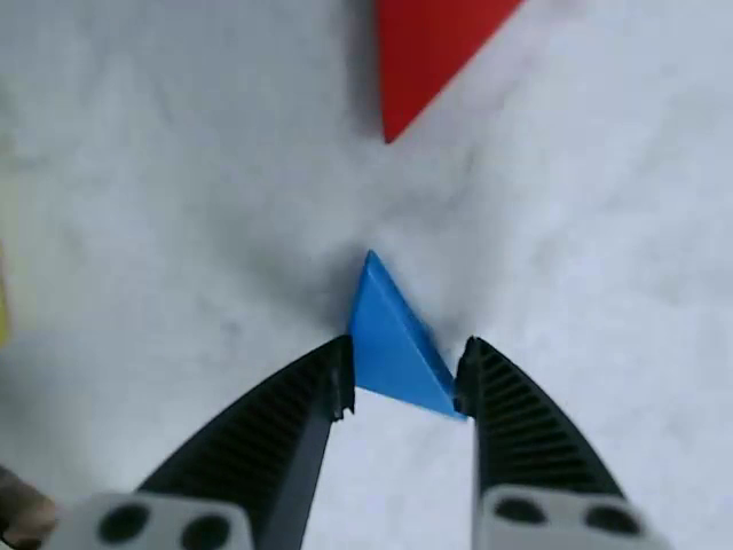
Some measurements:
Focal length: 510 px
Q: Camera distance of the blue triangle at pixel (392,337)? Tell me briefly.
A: 133mm or so.
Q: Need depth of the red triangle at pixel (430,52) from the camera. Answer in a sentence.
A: I'd say 108mm.
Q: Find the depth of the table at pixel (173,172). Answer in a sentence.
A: That's 124mm.
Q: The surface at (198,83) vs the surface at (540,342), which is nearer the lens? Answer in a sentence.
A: It's the surface at (198,83).
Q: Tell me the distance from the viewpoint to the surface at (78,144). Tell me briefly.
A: 121mm from the camera.
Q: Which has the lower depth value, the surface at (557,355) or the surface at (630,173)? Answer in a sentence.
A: The surface at (630,173) is the nearer one.
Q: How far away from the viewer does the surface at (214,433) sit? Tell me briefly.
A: About 96mm.
